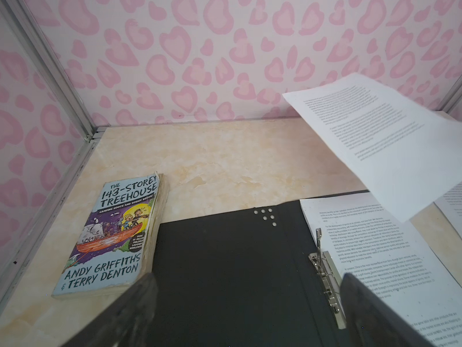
**Question:** Which side of the colourful paperback book is the black folder not on, right or left?
**Answer:** left

**Question:** To slide the colourful paperback book to the horizontal centre of the photo, which way should it move, right or left?
**Answer:** right

